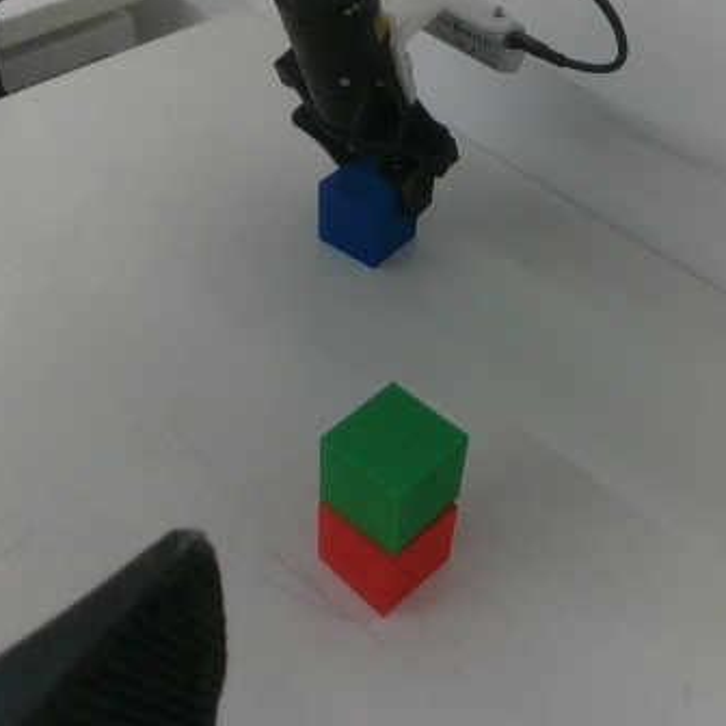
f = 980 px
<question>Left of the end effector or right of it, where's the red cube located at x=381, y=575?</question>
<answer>Left.</answer>
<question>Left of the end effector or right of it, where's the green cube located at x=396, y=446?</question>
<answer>Left.</answer>
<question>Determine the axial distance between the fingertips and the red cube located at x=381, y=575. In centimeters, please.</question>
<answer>32 centimeters.</answer>
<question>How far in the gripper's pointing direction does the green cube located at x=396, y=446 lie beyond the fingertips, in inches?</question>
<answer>12 inches.</answer>
